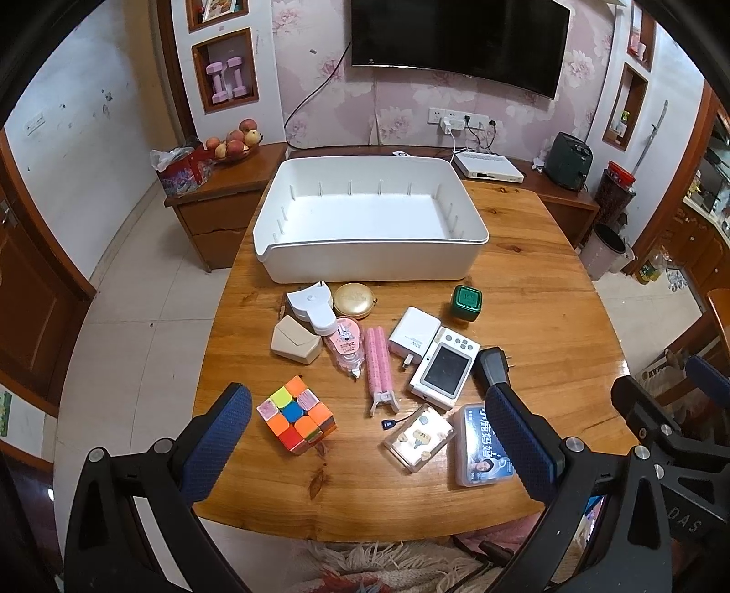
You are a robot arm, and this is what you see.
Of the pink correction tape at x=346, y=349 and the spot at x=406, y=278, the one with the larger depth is the spot at x=406, y=278.
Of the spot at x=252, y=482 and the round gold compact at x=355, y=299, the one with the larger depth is the round gold compact at x=355, y=299.
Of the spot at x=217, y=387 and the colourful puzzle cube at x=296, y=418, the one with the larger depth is the spot at x=217, y=387.
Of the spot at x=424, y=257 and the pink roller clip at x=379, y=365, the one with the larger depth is the spot at x=424, y=257.
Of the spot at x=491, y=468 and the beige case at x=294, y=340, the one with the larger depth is the beige case at x=294, y=340.
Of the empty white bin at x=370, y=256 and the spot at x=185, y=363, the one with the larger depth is the spot at x=185, y=363.
